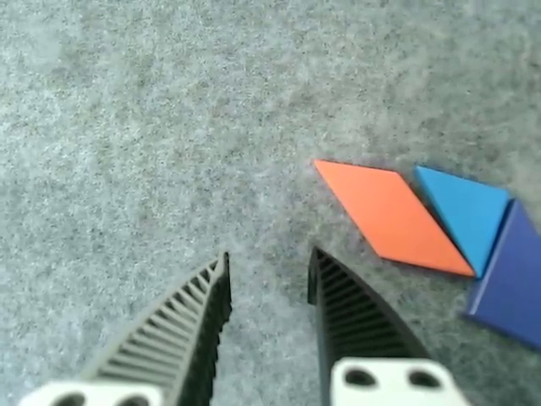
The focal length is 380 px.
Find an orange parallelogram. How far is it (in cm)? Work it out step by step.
Pixel: (376, 198)
Opposite edges: (367, 239), (418, 199)
Span in the image = √((418 − 367)² + (239 − 199)²) = 65 px
True span ≈ 2.4 cm
Distance from the camera = focal length × true span / span in the image = 380 × 2.4 / 65 = 14.0 cm
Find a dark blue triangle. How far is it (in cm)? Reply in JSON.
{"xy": [504, 302], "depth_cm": 13.5}
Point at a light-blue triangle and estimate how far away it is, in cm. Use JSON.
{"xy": [470, 207], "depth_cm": 14.3}
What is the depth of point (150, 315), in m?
0.10
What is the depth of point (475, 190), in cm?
14.3
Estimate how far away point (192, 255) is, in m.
0.17
